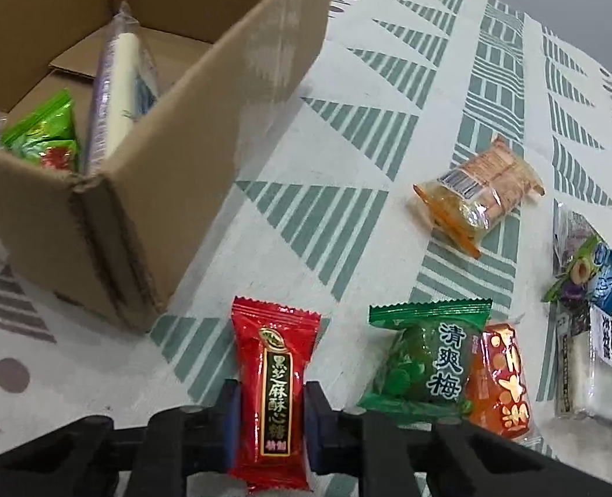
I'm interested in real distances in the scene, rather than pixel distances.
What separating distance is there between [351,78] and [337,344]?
192 mm

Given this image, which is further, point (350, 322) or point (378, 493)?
point (350, 322)

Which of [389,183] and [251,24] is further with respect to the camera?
[389,183]

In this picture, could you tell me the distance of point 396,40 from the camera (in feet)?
1.118

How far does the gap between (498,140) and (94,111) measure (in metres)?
0.242

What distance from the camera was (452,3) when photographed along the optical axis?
17.00 inches

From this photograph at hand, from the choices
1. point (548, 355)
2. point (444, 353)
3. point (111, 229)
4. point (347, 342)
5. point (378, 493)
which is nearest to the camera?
point (378, 493)

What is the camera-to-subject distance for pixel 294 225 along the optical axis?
207 millimetres

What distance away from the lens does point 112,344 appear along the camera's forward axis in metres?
0.160

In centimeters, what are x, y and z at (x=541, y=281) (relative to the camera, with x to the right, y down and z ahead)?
(13.8, 1.7, 22.7)

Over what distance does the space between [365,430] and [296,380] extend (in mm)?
52

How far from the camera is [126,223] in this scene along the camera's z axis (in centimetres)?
9.6

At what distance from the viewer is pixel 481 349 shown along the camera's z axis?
0.174 metres

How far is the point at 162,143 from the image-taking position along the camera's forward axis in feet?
0.326

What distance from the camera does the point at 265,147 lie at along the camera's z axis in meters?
0.230

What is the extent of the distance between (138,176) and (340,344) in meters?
0.117

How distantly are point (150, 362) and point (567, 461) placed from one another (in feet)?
0.683

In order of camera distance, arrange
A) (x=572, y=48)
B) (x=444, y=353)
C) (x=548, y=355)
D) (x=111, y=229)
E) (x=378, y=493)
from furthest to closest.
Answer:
(x=572, y=48) > (x=548, y=355) > (x=444, y=353) > (x=111, y=229) > (x=378, y=493)

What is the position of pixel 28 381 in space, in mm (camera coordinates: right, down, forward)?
(-112, 52, 143)

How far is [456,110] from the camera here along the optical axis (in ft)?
0.984

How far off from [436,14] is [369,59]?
17.1 centimetres

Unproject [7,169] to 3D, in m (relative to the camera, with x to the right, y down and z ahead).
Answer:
(-0.067, -0.020, 0.081)
